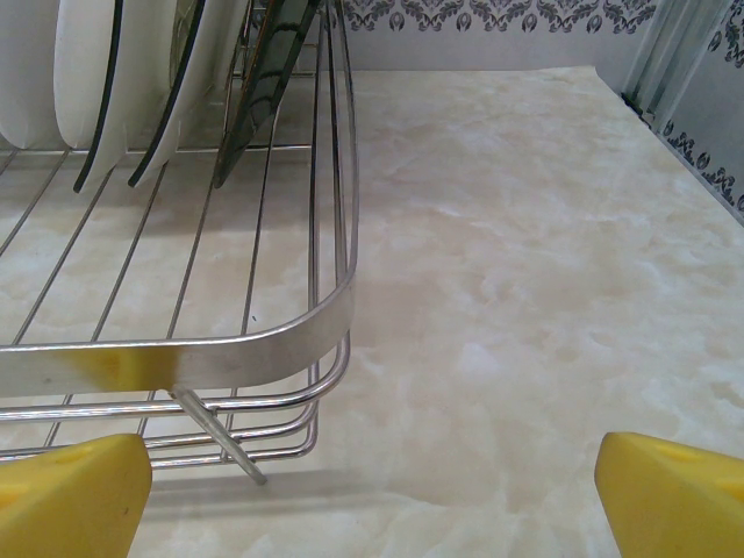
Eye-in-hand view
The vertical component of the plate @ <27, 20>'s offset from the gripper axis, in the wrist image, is ninety-one millimetres up.
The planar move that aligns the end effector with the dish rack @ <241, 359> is twenty-four millimetres to the left and twenty-five millimetres up.
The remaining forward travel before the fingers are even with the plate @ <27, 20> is one hundred seventy-one millimetres.
